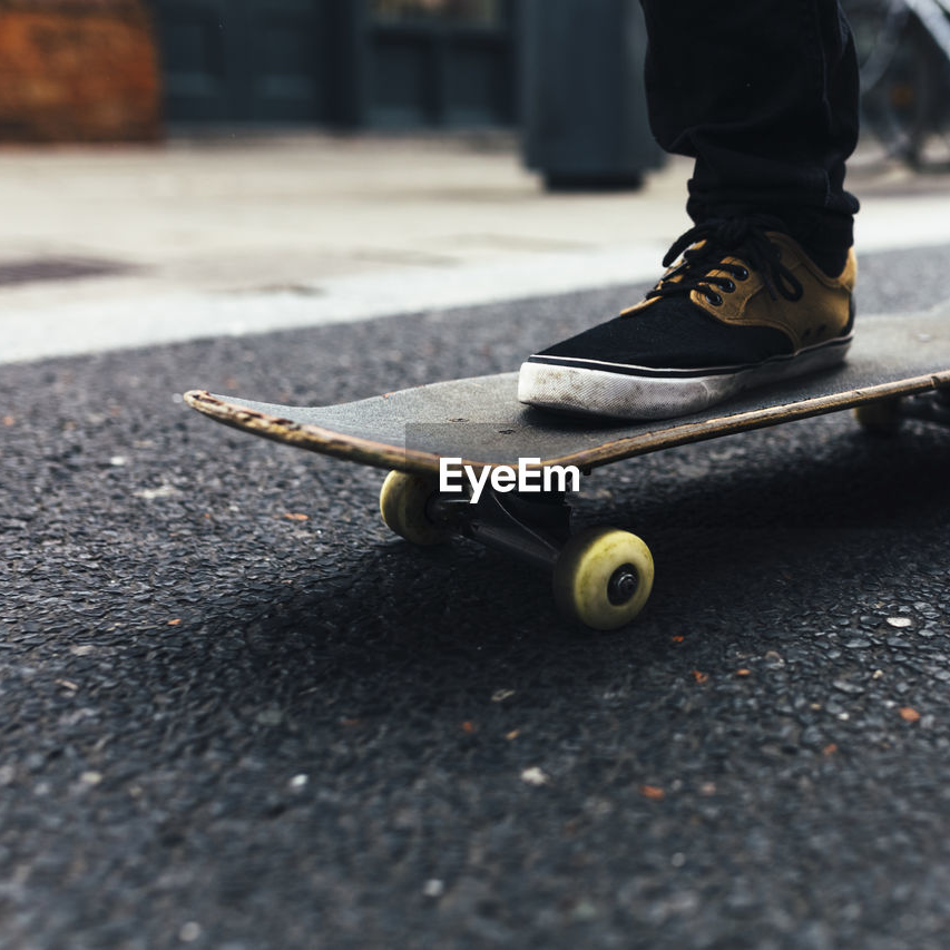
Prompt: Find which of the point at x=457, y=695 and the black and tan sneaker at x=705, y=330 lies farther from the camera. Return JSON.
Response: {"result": "black and tan sneaker at x=705, y=330"}

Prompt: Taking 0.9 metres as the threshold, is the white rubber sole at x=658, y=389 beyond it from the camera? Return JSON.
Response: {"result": true}

